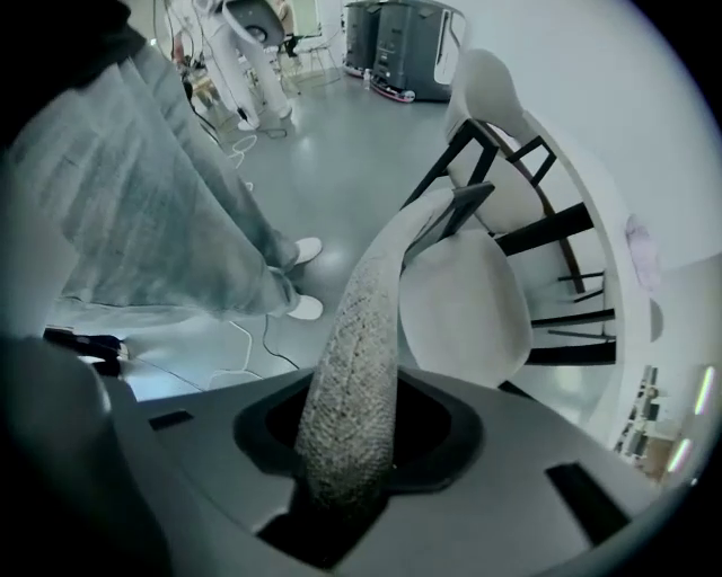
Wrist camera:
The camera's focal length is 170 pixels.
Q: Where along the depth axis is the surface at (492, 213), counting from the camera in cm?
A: 43.6
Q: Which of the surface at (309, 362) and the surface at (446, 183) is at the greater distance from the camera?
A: surface at (446, 183)
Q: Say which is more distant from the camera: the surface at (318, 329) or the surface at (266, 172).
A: surface at (266, 172)
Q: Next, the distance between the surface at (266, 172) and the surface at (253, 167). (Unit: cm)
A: 15.5
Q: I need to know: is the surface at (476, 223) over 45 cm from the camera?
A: yes
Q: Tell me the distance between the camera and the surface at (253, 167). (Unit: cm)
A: 91.5
